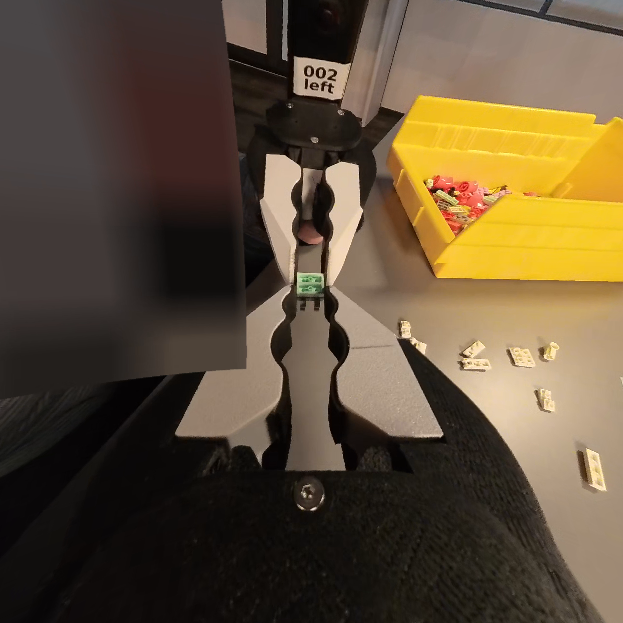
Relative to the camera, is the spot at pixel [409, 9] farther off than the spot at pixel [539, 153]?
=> yes
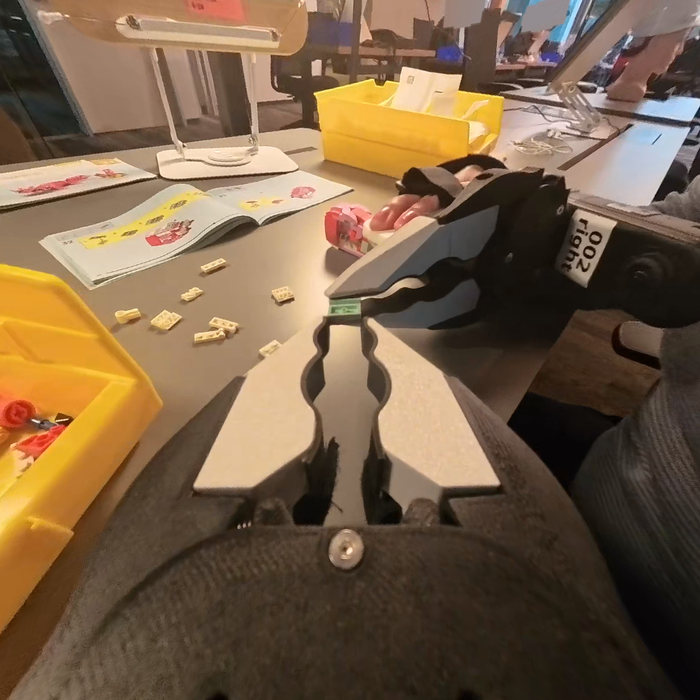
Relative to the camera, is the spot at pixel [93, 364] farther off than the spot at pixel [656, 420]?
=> no
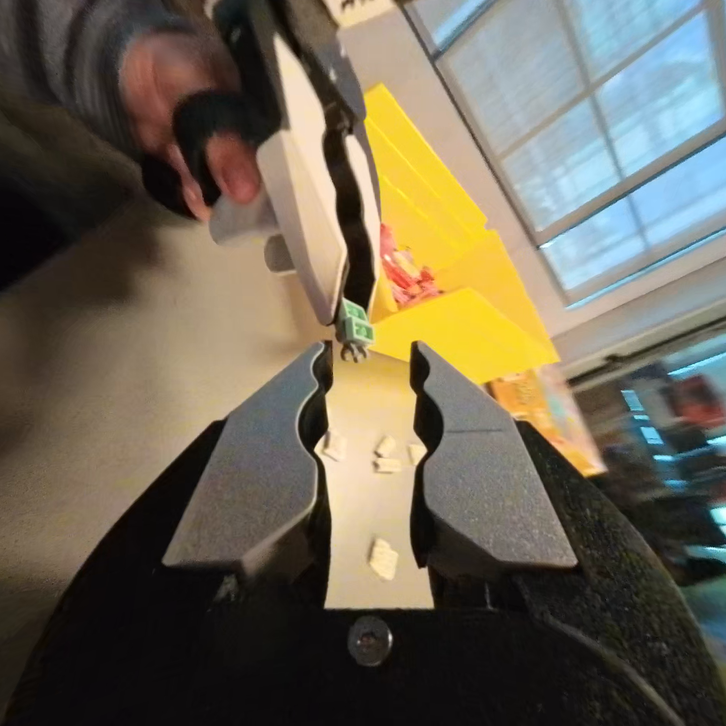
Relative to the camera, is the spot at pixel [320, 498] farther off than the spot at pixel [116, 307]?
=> no
